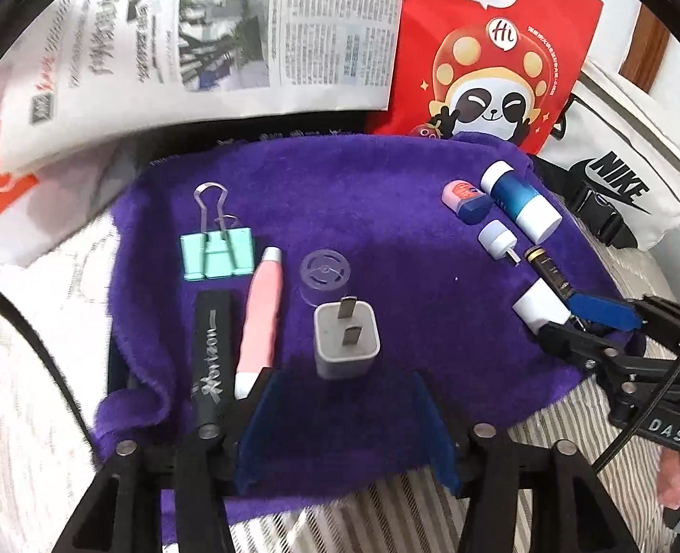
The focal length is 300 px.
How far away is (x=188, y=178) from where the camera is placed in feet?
0.598

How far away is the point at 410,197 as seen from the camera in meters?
0.221

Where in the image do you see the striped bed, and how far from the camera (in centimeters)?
(565, 426), 12.8 centimeters

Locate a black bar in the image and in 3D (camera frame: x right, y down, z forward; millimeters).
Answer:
[212,350], at (-61, 34, 128)

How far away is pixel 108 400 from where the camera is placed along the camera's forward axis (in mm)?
86

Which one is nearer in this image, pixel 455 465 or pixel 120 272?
pixel 455 465

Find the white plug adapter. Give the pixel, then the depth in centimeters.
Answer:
(345, 340), 11.8 centimeters

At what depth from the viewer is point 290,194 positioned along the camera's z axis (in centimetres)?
20.7

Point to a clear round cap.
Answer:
[326,272]

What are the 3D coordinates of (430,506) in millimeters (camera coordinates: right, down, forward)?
(44, 110, 105)

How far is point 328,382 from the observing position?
13.6 cm

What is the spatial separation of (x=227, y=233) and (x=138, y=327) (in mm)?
71

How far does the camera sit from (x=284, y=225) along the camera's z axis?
0.192 meters

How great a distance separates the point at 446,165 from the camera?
0.235 m

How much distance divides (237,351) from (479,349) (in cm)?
13.3

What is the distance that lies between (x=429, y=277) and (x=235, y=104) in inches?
6.55

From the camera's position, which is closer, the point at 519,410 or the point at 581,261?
the point at 519,410

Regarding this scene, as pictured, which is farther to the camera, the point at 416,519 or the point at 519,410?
the point at 519,410

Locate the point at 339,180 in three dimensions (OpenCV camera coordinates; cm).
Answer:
(-0.1, -7.4, 21.8)

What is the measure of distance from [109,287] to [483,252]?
0.240 metres

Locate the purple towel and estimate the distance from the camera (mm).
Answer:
(379, 225), 200 mm

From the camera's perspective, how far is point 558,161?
0.914 feet

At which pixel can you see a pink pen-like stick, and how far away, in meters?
(262, 316), 0.141 meters
